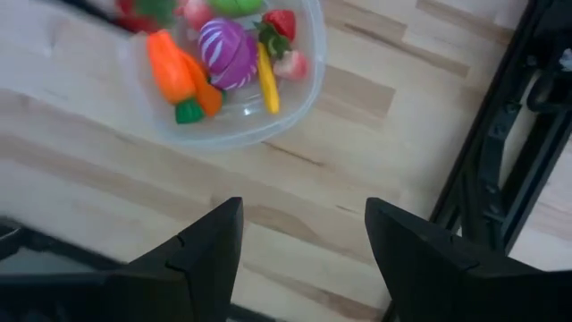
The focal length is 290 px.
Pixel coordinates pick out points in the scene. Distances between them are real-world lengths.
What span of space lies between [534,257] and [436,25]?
257 millimetres

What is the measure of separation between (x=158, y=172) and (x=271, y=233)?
0.137 metres

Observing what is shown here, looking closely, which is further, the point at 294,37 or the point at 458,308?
the point at 294,37

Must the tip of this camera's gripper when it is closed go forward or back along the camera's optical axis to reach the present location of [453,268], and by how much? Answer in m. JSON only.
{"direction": "back", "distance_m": 0.048}

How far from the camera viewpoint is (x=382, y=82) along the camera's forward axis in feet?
0.928

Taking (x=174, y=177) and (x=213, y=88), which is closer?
(x=213, y=88)

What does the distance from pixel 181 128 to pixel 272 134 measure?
9.4 cm

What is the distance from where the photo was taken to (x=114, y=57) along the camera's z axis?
293mm

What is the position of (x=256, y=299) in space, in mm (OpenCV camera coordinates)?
(-31, 154, 325)

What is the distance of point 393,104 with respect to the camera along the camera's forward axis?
285 mm

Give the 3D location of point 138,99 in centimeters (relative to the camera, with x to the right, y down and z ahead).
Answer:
(-15.0, -6.4, 29.8)

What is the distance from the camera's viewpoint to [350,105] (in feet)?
0.945

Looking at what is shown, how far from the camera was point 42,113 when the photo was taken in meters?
0.307

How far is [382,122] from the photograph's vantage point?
0.289 meters

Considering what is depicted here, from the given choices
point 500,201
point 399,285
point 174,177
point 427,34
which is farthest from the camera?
point 174,177

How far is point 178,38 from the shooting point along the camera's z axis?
278 mm

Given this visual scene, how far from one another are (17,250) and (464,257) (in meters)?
0.419

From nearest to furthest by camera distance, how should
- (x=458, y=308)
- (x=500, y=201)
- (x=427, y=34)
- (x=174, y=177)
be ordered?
(x=458, y=308) → (x=500, y=201) → (x=427, y=34) → (x=174, y=177)

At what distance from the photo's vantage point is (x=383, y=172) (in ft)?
0.973

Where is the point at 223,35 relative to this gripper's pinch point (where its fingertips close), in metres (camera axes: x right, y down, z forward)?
(-0.059, -0.119, 0.122)

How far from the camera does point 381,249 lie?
94 millimetres

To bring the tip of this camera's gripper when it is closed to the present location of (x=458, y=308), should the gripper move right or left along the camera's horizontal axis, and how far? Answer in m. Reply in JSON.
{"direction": "right", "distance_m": 0.026}

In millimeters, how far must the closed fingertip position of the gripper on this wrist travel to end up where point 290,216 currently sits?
204

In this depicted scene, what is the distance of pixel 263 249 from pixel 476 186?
0.214m

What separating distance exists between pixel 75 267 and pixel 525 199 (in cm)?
48.3

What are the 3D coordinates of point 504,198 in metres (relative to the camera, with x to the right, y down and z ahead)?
(0.219, 0.036, 0.287)

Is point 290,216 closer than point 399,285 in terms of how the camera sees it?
No
